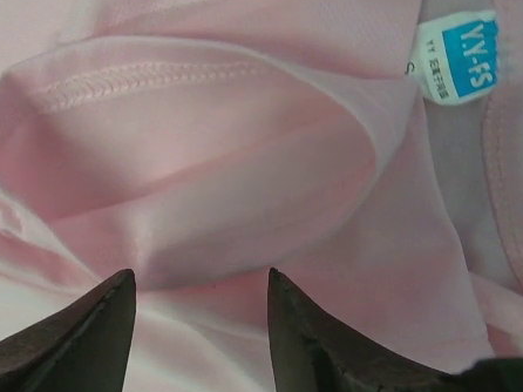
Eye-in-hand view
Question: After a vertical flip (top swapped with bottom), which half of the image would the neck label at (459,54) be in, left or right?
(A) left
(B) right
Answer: B

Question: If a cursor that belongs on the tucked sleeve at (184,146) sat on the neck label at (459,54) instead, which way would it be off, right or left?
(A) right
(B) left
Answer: A

